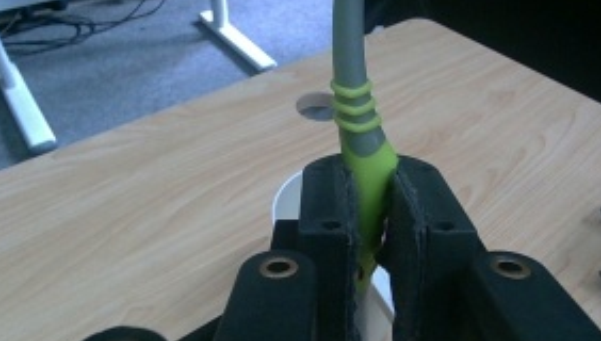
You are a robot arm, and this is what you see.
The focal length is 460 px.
- The point at pixel (363, 154) is how far from the camera (inches)?
- Around 3.9 inches
- Is the spot at (293, 282) less than 5 inches away from where the picture was taken? Return a boolean.
- True
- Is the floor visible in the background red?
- No, it is not.
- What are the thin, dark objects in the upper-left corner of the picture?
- They are cables.
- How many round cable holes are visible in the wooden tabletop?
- One.
- What is the distance between the camera and the spot at (214, 314) (inches)?
- Around 11.7 inches
